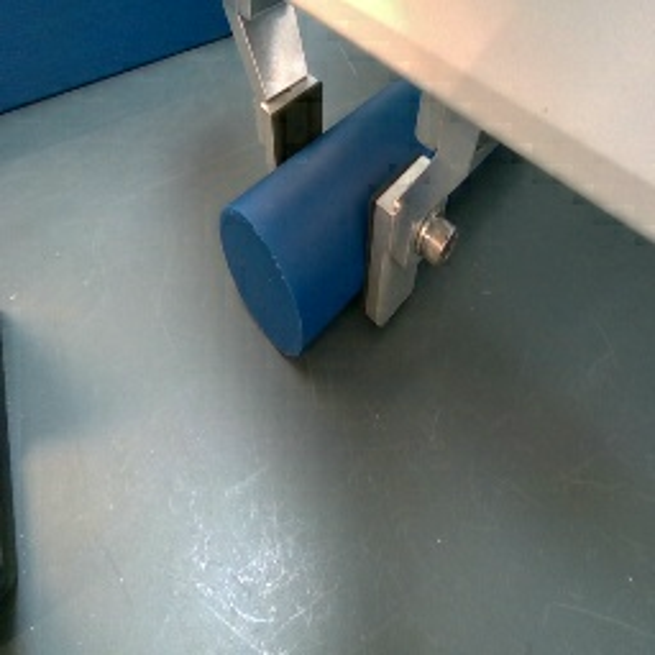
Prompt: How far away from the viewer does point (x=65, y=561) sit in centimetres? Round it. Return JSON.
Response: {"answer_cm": 11}

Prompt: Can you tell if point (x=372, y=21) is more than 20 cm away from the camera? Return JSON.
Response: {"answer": false}

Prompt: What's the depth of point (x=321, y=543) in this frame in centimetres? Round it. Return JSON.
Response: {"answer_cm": 11}

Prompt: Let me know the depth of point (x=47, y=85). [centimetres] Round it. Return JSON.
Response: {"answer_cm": 20}

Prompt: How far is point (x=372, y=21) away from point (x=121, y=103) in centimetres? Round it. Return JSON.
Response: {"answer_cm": 18}

